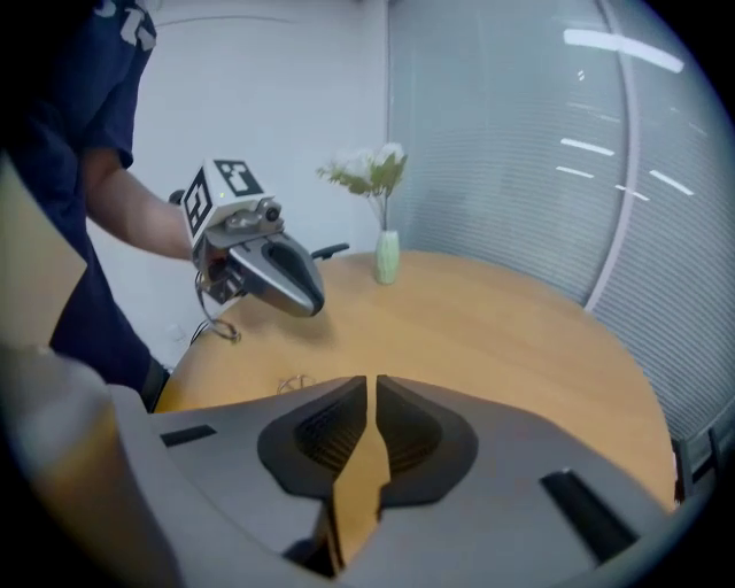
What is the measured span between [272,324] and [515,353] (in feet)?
1.412

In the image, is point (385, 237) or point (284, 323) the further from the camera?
point (385, 237)

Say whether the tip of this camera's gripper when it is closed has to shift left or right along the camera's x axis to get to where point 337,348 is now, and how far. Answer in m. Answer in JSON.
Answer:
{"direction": "left", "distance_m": 0.044}

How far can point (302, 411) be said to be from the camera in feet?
0.197

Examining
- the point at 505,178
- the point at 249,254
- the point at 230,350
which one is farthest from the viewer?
the point at 505,178

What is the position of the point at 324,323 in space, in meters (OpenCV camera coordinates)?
(-0.084, 0.059, 0.307)

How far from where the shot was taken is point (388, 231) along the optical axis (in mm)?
375

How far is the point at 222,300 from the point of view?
7.28 inches

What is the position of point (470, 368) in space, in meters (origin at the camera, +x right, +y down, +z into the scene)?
(0.143, 0.110, 0.216)

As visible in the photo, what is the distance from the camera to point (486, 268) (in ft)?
1.793

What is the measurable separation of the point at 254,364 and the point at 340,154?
1.286ft

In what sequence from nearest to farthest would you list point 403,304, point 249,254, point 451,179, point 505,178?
point 249,254
point 403,304
point 505,178
point 451,179

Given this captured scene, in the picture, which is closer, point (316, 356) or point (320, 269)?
point (316, 356)

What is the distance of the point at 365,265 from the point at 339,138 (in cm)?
89.0

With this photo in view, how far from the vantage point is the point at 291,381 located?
0.662ft

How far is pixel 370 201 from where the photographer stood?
1.124 meters

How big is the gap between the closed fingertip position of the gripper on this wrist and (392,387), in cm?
2.5

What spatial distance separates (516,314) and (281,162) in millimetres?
1157

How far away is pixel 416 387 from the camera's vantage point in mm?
86

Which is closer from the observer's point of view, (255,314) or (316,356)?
(316,356)

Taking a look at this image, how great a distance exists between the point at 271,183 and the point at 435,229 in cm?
88.2

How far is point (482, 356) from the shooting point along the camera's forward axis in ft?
0.756

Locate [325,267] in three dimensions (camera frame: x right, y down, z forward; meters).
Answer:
(-0.145, -0.078, 0.547)

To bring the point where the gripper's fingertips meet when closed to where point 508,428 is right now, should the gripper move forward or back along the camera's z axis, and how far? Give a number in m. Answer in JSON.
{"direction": "back", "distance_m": 0.065}

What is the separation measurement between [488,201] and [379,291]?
587 mm

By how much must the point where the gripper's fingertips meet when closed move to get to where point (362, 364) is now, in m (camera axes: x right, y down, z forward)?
(-0.004, 0.050, 0.124)

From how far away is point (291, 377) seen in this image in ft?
0.681
